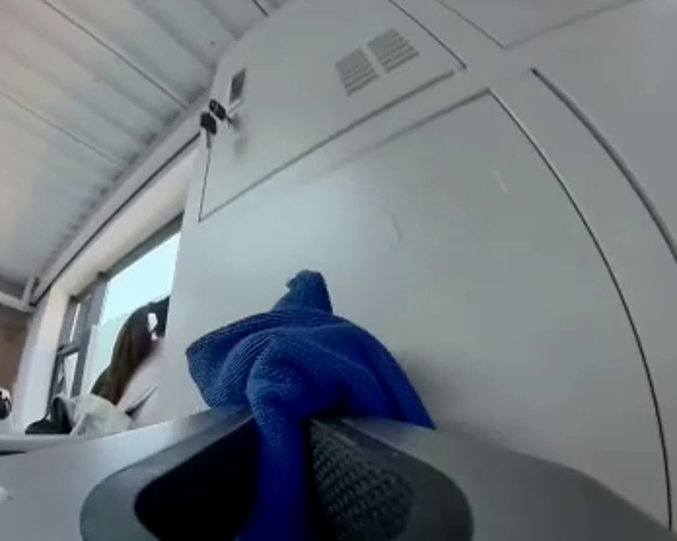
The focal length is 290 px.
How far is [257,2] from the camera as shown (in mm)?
1072

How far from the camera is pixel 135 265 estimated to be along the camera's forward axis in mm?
2053

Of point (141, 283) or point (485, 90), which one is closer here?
point (485, 90)

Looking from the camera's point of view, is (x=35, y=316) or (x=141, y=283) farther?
(x=35, y=316)

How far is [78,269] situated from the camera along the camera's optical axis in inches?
84.83

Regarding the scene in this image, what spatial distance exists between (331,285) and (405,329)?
0.160 feet

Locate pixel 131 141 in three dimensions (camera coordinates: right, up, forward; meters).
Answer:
(-1.342, 0.861, 1.528)

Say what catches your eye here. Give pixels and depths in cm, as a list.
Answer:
- cloth (294, 368): 9.8 cm

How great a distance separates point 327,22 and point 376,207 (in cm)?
29.8

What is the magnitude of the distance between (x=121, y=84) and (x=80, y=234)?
57.44 inches

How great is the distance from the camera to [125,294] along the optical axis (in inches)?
77.68

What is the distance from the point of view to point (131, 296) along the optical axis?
190.2 cm

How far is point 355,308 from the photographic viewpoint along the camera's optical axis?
15.3 centimetres

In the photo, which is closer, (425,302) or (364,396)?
(364,396)

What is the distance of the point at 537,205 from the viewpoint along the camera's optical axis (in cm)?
12.5

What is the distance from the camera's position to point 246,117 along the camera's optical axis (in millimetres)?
299

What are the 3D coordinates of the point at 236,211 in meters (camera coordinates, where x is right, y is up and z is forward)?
(-0.087, 0.051, 0.237)

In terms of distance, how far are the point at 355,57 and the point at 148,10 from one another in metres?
1.56
